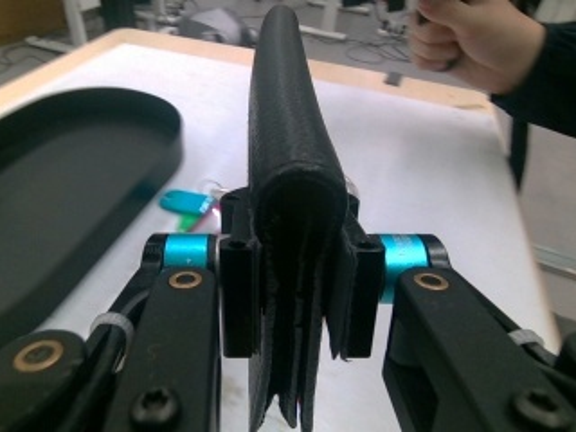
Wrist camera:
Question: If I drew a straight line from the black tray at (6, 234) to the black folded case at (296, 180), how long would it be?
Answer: 26.7 centimetres

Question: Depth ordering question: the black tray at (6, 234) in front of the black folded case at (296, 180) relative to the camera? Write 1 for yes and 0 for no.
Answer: 0

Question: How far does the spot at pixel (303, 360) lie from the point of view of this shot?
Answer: 9.3 centimetres

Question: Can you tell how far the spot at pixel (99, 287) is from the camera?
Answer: 23.7 centimetres

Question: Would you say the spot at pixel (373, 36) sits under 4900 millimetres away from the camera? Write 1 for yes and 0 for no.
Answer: 1

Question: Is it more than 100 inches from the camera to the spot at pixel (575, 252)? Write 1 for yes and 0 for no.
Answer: 0

